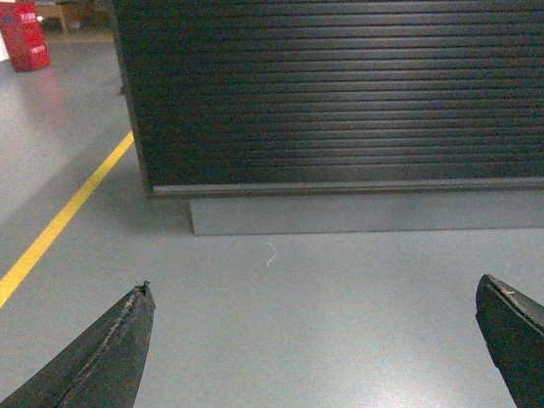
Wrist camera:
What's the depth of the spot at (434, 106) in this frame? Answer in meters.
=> 0.880 metres.
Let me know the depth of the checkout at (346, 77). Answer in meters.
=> 0.849 metres.
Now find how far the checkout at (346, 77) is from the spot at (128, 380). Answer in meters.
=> 0.845 metres.
